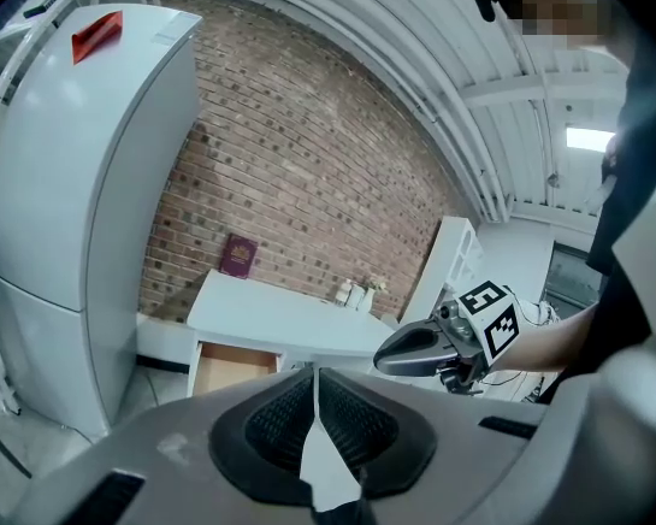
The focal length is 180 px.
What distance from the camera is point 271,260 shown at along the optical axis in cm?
105.3

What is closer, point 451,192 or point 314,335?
point 314,335

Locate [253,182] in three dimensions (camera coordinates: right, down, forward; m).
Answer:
(-0.395, -0.442, 0.906)

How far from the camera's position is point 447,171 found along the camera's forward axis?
5.724 ft

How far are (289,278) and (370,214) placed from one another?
2.464 feet

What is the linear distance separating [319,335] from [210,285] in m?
0.508

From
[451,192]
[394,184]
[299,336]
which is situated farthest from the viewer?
[451,192]

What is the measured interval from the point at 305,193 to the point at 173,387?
1405mm

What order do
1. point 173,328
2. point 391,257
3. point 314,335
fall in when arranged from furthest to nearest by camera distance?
1. point 391,257
2. point 173,328
3. point 314,335

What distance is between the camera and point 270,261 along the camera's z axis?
1049mm

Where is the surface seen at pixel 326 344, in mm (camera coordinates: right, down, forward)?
(-1, 309, 641)

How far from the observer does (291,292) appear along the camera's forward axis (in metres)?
1.133

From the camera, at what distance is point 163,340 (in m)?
0.758

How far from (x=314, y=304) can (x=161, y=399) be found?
41.73 inches

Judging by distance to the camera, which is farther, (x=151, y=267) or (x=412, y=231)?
(x=412, y=231)

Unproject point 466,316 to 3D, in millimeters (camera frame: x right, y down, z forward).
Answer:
(176, 63, 197)

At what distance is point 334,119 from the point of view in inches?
40.99

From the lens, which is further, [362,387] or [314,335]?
[314,335]

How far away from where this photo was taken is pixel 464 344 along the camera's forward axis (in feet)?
0.606

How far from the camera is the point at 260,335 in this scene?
0.510 metres

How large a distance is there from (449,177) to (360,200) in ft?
4.429

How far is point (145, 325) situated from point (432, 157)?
2.638m

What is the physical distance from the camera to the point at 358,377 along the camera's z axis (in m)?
0.090
